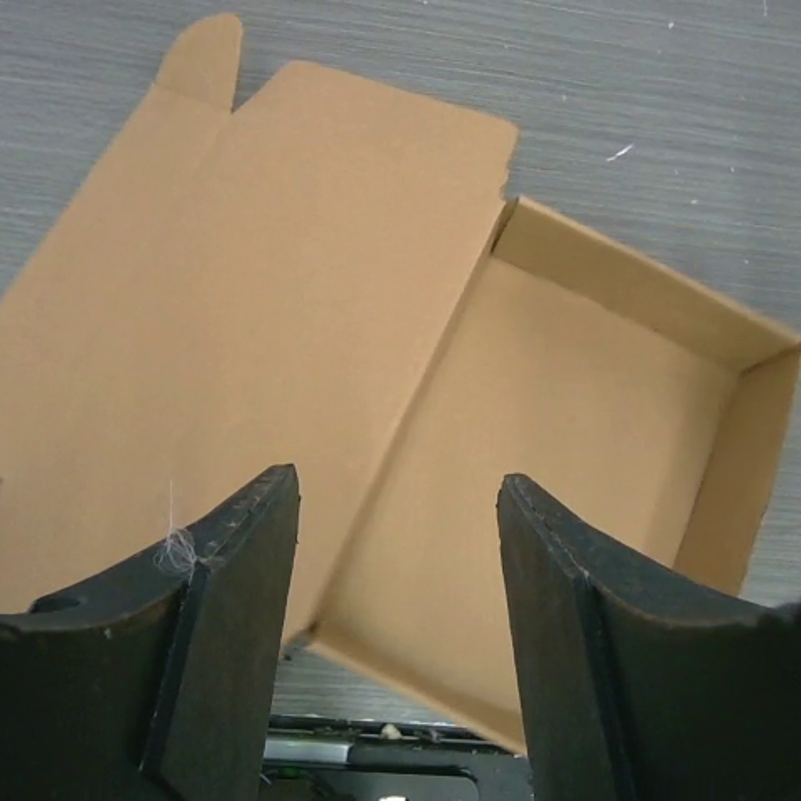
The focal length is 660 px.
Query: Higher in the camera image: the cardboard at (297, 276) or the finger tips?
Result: the cardboard at (297, 276)
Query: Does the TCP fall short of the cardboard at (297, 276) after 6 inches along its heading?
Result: yes
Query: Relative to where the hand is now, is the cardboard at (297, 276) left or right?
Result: left
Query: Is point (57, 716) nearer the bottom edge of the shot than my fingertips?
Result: yes
